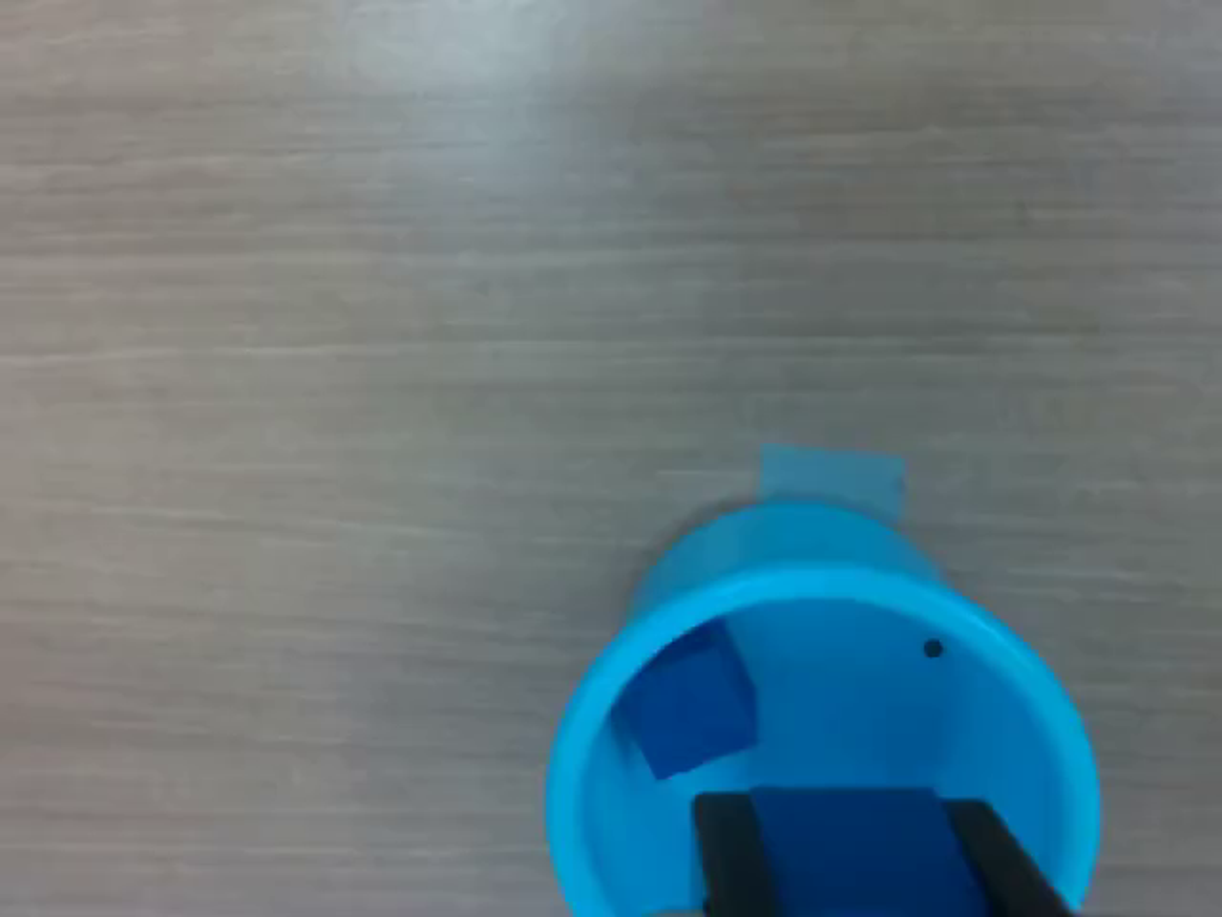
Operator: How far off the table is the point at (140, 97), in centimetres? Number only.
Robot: 0.0
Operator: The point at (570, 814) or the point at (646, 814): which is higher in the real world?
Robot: point at (570, 814)
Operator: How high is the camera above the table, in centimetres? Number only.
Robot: 26.8
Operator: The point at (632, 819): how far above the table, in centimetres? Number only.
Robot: 3.9
